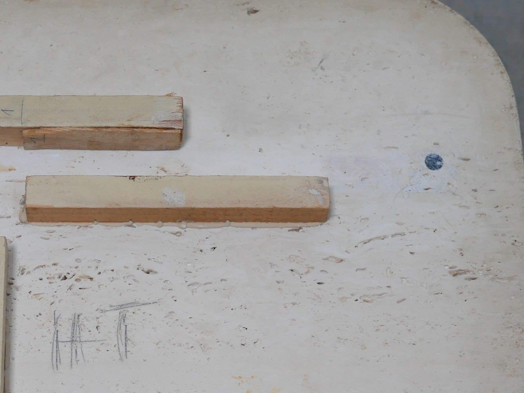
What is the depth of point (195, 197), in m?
0.981
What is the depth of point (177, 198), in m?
0.981
